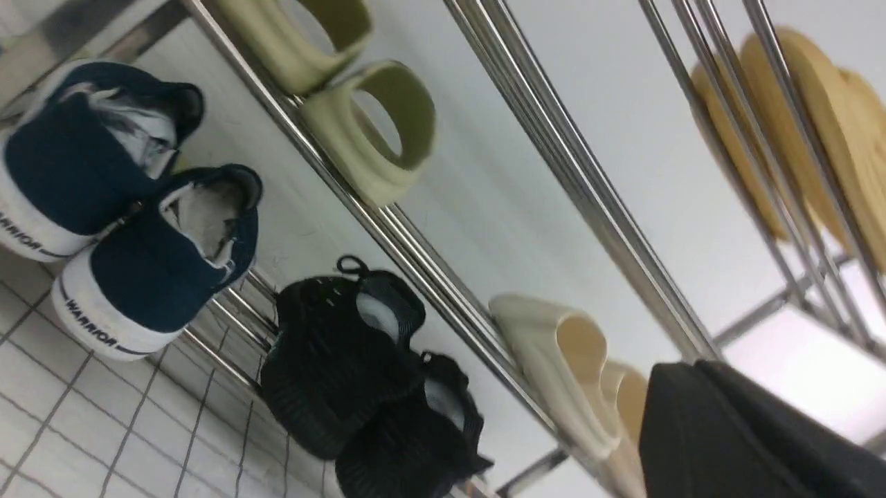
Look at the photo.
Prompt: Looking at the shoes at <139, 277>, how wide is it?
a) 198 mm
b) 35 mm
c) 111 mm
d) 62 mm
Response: d

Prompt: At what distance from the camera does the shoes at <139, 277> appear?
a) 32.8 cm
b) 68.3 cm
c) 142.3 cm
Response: a

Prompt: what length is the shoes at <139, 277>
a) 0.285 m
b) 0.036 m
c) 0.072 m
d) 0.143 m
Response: d

